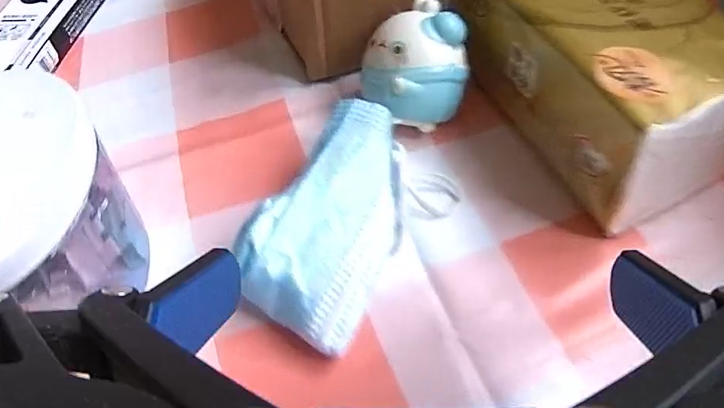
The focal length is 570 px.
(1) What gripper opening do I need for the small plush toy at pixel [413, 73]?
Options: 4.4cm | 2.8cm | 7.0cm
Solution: 4.4cm
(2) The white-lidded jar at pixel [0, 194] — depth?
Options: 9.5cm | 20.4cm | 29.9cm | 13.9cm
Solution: 13.9cm
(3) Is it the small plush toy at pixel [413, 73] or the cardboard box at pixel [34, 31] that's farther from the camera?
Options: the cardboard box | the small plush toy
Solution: the cardboard box
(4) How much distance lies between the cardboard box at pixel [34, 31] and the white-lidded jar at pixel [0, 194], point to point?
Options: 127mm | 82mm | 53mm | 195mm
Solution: 195mm
